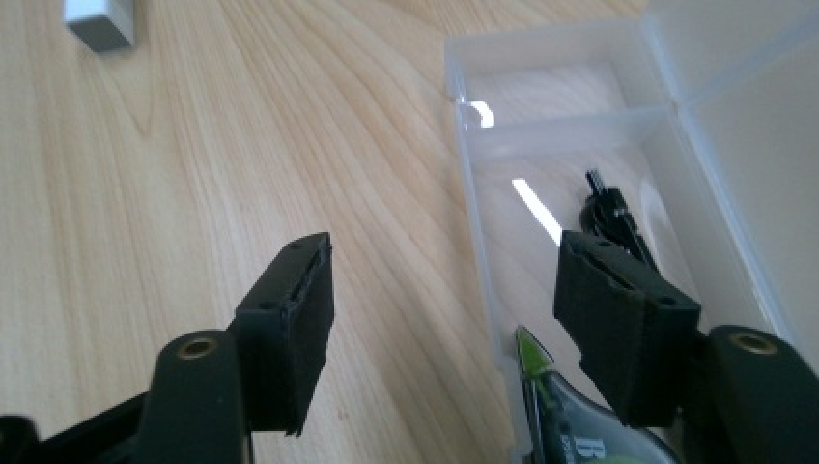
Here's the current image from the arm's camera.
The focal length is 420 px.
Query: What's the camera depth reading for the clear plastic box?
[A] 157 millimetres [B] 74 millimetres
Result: [A] 157 millimetres
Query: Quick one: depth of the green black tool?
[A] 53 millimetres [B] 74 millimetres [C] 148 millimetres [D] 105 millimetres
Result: [D] 105 millimetres
